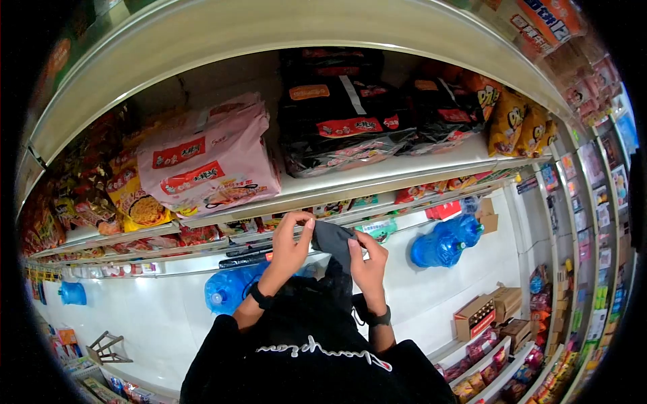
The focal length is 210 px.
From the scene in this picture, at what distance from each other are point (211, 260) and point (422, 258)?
51.92 inches

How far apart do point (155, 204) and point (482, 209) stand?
5.924 feet

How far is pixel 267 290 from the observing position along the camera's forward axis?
1.140 ft

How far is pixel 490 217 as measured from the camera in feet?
4.090

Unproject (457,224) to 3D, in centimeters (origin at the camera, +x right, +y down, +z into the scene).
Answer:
(81.2, 14.8, 110.8)

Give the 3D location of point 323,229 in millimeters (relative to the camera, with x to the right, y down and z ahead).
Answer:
(-8, 52, 371)

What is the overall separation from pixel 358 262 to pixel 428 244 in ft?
3.335

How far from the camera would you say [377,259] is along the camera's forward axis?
1.127ft

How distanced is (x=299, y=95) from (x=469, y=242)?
4.219ft

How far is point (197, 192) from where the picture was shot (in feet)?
0.823

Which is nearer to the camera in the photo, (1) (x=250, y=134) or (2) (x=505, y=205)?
(1) (x=250, y=134)

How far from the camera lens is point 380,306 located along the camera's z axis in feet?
1.181

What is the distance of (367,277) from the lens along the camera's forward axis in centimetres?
35.0

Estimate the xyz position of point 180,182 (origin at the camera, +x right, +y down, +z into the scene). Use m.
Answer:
(-0.185, -0.023, 0.210)

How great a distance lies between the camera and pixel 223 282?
871 millimetres

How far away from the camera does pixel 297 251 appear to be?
355mm

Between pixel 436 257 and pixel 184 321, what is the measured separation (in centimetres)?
174.6

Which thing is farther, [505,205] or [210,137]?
[505,205]

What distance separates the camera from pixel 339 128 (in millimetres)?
263

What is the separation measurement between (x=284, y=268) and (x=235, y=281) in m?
0.700
